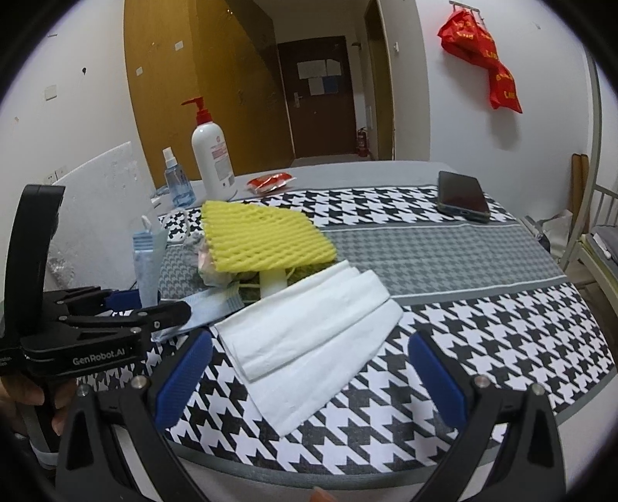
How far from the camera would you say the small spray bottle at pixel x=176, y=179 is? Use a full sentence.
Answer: The estimated depth of the small spray bottle at pixel x=176, y=179 from the camera is 397 millimetres.
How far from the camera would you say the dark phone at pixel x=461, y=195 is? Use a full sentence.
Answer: The estimated depth of the dark phone at pixel x=461, y=195 from the camera is 280 millimetres.
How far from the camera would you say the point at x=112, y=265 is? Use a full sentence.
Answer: The estimated depth of the point at x=112, y=265 from the camera is 202 millimetres.
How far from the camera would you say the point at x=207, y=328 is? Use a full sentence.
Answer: The estimated depth of the point at x=207, y=328 from the camera is 173 millimetres.
